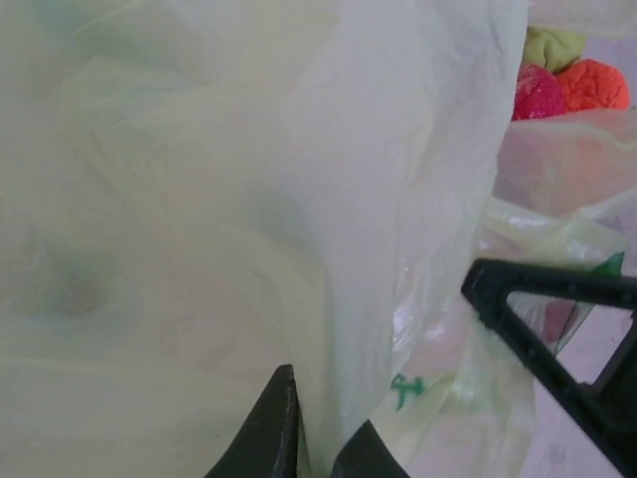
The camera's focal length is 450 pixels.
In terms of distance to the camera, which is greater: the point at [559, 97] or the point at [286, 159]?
The point at [559, 97]
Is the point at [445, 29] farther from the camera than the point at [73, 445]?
Yes
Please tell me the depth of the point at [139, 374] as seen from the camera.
211 mm
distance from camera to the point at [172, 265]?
225 mm
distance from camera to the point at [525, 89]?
305 mm
